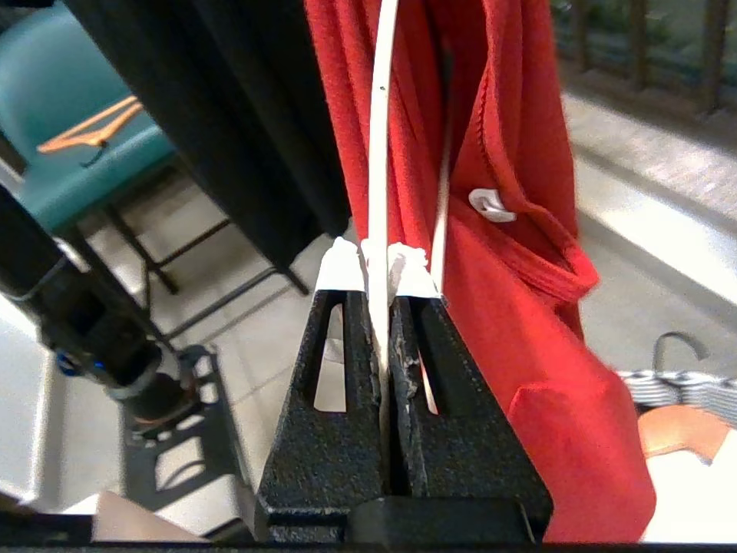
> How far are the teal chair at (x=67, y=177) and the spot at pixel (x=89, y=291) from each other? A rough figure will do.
The spot at pixel (x=89, y=291) lies at a distance from the teal chair at (x=67, y=177) of about 60 centimetres.
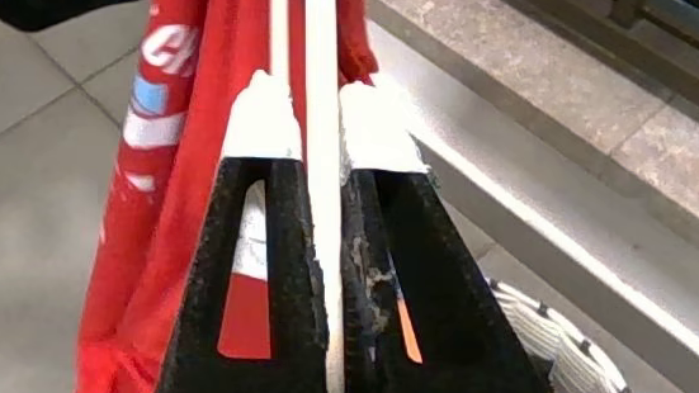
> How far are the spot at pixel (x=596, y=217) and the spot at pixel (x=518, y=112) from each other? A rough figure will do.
The spot at pixel (x=518, y=112) lies at a distance from the spot at pixel (x=596, y=217) of about 15 centimetres.
